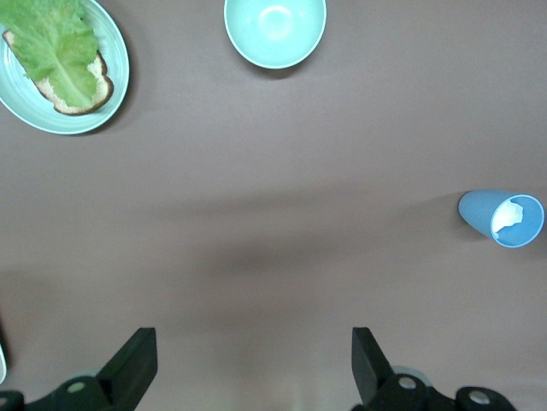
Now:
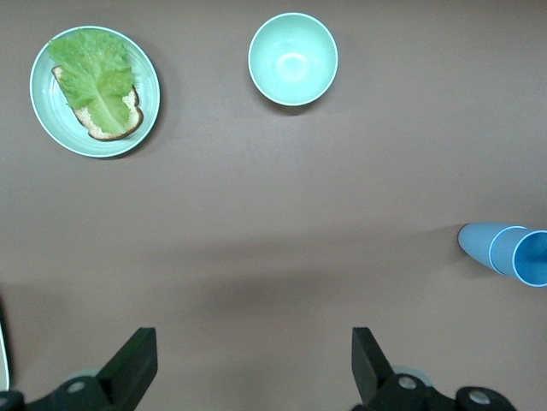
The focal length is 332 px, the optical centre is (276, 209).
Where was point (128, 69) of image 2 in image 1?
[90, 32]
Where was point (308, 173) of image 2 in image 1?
[298, 142]
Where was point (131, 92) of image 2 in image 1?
[96, 58]
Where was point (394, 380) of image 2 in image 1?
on the gripper
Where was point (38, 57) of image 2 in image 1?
out of view
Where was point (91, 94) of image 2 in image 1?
[50, 63]
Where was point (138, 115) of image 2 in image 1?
[108, 85]
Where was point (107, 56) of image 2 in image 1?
[63, 16]
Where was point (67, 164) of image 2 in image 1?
[35, 143]
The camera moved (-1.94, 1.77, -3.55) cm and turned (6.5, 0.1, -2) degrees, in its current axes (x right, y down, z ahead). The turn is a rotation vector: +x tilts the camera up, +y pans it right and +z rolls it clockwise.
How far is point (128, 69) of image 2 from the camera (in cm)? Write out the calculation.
Same point in image 1: (90, 32)
Lens distortion: small
Without the rotation = (90, 32) rotated by (-6.5, -0.1, 2) degrees = (104, 72)
Parallax in x = 104 - 128 = -24 px
Pixels from centre = 104 - 276 = -172 px
Depth = (focal length × move right - pixels from centre × move ahead) / parallax = (332 × (-1.94) - (-172) × (-3.55)) / (-24) = (-644.08 - 610.6) / (-24) = -1254.68 / (-24) = 52.3 cm
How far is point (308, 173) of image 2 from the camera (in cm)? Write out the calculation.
Same point in image 1: (298, 142)
Lens distortion: small
Without the rotation = (298, 142) rotated by (-6.5, -0.1, 2) degrees = (299, 181)
Parallax in x = 299 - 308 = -9 px, too small to triangulate
Depth ≈ 57.4 cm
